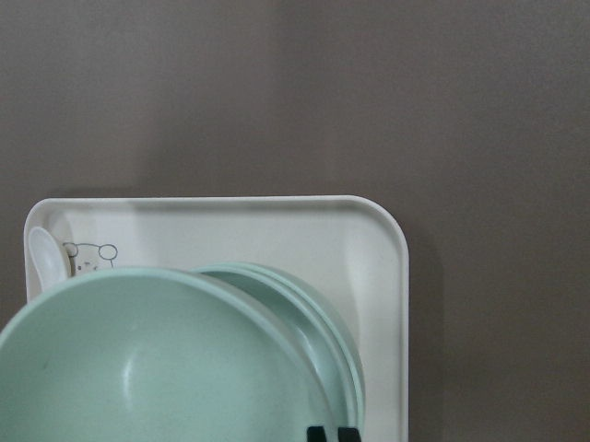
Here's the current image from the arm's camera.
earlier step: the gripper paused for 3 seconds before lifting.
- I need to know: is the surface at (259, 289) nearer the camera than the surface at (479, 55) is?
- No
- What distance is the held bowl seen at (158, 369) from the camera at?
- 21.6 cm
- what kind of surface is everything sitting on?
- it's a plain, dark grey-brown surface.
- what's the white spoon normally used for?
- it's normally used for scooping up and eating food like soup.
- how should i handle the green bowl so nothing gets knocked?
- keep a firm grip on its rim and move it slowly so it doesn't bump the things below it.
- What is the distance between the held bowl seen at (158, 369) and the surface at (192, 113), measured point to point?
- 16.5 cm
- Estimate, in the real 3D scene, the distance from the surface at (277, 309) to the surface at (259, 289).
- 1.6 cm
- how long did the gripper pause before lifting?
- 3 seconds
